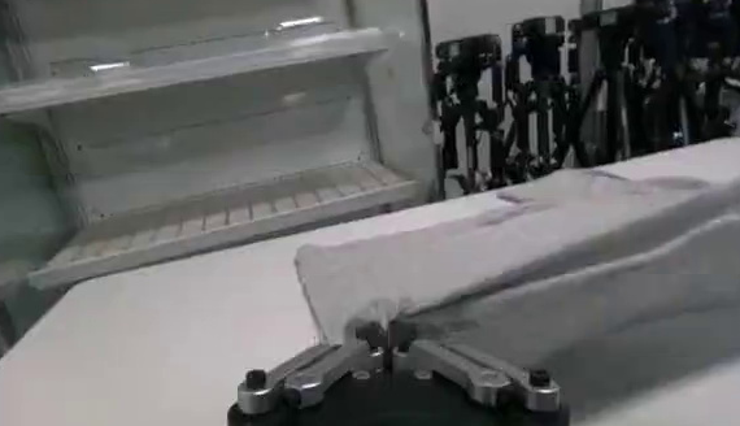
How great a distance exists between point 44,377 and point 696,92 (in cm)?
179.3

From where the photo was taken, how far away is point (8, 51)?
1083 mm

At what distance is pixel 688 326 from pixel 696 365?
51mm

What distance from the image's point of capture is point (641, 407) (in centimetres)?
27.6

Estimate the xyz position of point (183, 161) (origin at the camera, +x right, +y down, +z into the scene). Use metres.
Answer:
(-0.560, -0.153, 1.274)

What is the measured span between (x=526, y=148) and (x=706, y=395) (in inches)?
43.67

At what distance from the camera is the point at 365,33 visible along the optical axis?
100.4 centimetres

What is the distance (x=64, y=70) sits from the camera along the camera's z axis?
1149 mm

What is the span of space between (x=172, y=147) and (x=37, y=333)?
2.794 feet

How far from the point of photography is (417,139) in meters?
1.064

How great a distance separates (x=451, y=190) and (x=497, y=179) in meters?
0.170

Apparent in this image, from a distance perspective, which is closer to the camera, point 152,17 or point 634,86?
point 152,17

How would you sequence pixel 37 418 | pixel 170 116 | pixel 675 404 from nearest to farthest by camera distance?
1. pixel 675 404
2. pixel 37 418
3. pixel 170 116

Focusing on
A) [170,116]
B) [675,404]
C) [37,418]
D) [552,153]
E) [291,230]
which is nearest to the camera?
[675,404]

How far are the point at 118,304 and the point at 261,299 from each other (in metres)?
0.203

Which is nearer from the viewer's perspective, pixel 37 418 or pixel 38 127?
pixel 37 418

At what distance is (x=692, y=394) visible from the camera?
281mm

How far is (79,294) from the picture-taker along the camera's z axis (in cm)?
58.9

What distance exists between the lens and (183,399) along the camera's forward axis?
349 millimetres

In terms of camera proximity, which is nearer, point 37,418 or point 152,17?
point 37,418

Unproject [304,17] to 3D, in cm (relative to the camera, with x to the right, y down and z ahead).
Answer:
(-20.1, -59.5, 131.9)

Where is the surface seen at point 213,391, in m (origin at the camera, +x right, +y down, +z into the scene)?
(-0.132, 0.151, 0.352)

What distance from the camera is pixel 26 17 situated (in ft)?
3.621
